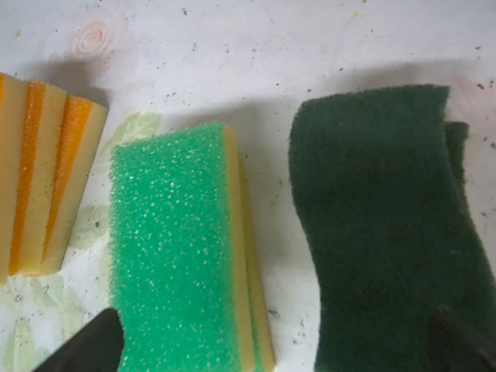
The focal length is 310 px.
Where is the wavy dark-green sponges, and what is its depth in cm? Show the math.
Position in the image: (392, 229)
Opposite edges: (311, 254), (476, 232)
Size in pixels = sqrt((476 - 311)^2 + (254 - 232)^2) = 166 px
Actual size: about 6.5 cm
Distance from the camera = focal length * actual size / size in pixels = 310 * 6.5 / 166 = 12.1 cm
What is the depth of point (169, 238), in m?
0.159
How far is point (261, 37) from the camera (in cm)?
21.6
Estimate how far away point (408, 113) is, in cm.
13.6
